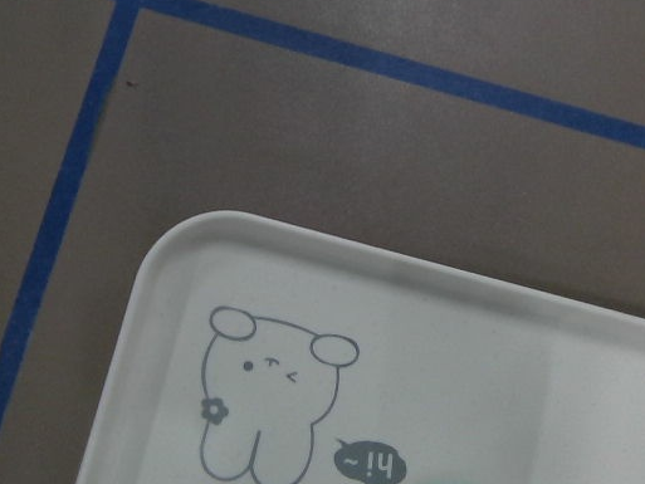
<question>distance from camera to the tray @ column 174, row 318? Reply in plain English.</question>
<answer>Maybe 225 millimeters.</answer>
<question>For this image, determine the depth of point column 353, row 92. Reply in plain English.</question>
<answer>It's roughly 248 millimeters from the lens.</answer>
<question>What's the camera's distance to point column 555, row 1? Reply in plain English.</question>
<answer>Close to 264 millimeters.</answer>
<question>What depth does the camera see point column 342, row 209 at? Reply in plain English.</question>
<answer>That's 241 millimeters.</answer>
